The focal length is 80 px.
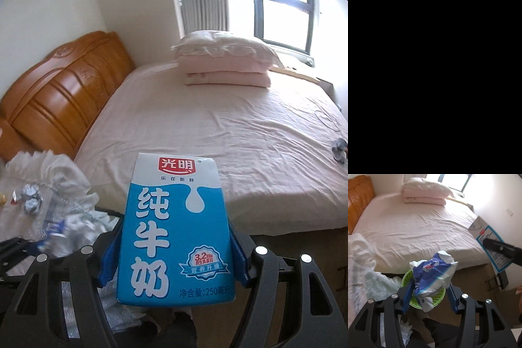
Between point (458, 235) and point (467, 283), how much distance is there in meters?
0.74

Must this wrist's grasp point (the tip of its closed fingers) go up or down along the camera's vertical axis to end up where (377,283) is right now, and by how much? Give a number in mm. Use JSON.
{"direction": "down", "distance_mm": 61}

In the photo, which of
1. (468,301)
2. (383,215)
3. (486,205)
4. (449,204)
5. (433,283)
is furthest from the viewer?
(486,205)

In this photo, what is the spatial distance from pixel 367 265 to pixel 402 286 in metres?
0.24

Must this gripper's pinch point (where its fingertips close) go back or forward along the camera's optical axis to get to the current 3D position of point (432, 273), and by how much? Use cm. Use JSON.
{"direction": "back", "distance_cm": 3.3}

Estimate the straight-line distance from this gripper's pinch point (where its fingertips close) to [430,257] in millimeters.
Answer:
464

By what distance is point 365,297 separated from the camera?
0.552 feet

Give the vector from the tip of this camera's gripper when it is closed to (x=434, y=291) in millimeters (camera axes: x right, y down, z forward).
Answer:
(9, 0, -39)

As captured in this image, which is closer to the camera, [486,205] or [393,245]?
[393,245]

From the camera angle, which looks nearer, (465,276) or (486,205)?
(465,276)

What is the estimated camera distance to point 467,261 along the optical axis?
2.629 feet

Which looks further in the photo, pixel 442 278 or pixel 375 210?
pixel 375 210

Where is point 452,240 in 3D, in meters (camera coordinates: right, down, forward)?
(0.158, -0.186, 0.728)

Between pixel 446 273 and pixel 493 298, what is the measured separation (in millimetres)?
1728

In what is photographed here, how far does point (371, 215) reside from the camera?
2.012 ft

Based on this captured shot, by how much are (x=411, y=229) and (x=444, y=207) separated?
0.75 metres

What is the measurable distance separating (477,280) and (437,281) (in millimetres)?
1389

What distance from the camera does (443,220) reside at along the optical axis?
861 millimetres

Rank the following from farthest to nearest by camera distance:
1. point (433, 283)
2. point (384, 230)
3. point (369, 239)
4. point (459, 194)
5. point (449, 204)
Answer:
1. point (459, 194)
2. point (449, 204)
3. point (384, 230)
4. point (369, 239)
5. point (433, 283)

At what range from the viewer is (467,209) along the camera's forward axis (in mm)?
1347

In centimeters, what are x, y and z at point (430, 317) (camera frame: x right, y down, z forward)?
(-4.0, 68.3, 83.1)

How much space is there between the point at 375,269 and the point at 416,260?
1.036 feet

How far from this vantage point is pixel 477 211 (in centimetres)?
162.8

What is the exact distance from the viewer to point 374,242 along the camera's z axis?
1.653 ft

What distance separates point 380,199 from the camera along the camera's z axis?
0.79 m

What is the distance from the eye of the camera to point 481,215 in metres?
1.55

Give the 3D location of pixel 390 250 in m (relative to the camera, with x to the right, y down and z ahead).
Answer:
(-0.314, -0.074, 0.519)
